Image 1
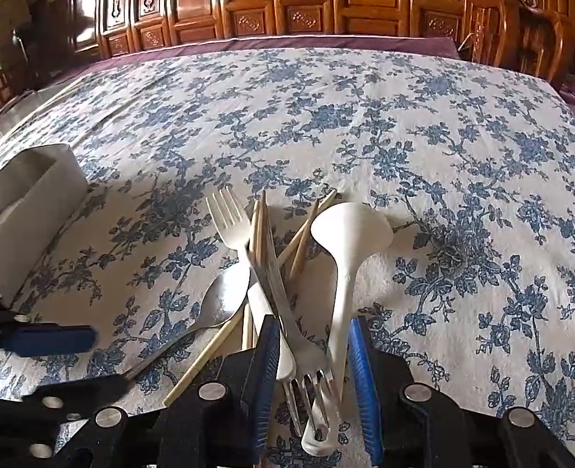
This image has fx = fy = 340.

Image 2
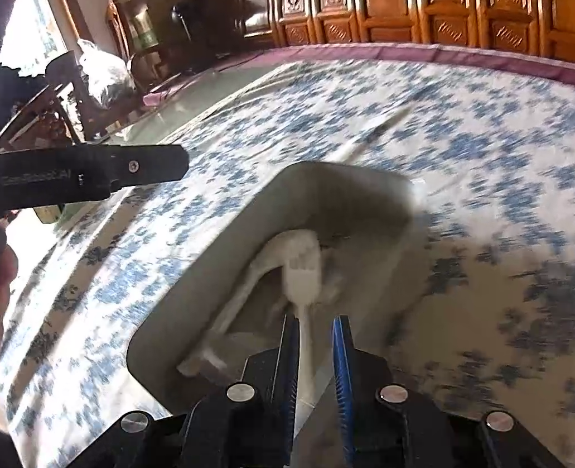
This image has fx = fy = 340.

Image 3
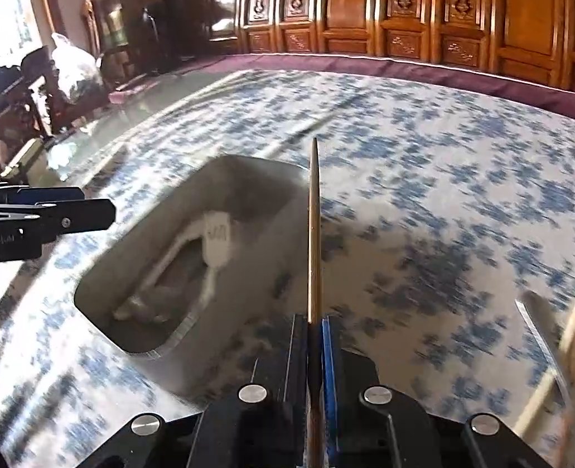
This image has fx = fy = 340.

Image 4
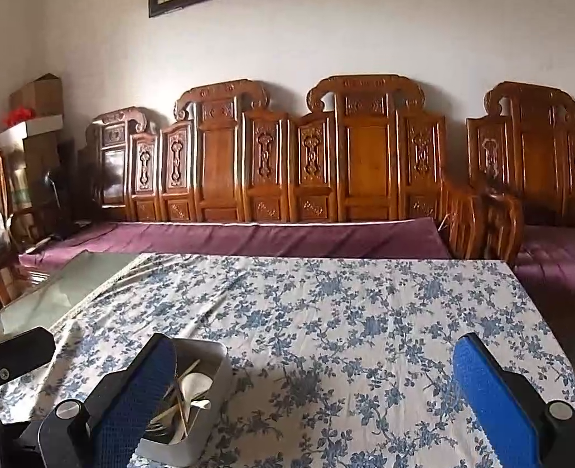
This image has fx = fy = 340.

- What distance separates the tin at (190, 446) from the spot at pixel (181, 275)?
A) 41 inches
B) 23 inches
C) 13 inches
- B
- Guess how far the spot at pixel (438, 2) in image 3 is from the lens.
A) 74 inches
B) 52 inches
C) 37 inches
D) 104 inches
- C
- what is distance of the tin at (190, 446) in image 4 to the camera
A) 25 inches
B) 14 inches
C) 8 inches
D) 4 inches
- B
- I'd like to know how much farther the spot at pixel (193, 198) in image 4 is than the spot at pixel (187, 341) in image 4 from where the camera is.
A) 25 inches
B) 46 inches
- B
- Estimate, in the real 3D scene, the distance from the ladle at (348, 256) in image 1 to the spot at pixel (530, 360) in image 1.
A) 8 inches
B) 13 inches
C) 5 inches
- C
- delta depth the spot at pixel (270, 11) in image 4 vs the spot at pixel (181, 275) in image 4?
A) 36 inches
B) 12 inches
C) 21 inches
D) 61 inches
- C
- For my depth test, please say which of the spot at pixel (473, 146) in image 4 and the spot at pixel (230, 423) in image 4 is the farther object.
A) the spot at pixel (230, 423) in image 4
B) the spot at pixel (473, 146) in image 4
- B
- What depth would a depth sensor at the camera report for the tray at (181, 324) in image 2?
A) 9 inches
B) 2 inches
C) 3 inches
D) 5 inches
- A
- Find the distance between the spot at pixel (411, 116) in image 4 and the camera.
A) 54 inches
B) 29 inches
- A
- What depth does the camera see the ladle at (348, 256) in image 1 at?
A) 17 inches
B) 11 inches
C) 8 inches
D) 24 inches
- C
